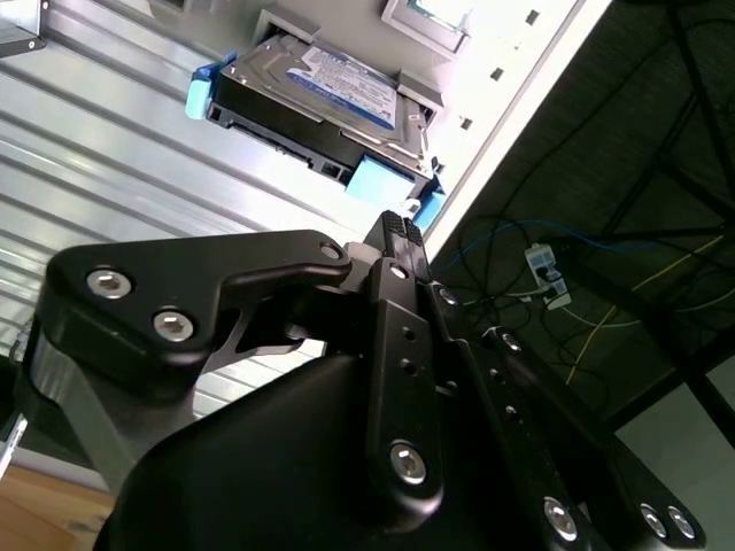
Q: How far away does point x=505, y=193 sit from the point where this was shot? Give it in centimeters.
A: 123.2cm.
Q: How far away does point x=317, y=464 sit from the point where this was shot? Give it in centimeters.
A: 6.7cm.
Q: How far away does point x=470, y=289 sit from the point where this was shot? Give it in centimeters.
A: 141.5cm.
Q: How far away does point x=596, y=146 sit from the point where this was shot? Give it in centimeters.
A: 114.8cm.
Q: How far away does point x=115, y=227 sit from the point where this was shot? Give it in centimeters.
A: 41.0cm.
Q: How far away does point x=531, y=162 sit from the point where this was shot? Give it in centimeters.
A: 118.3cm.
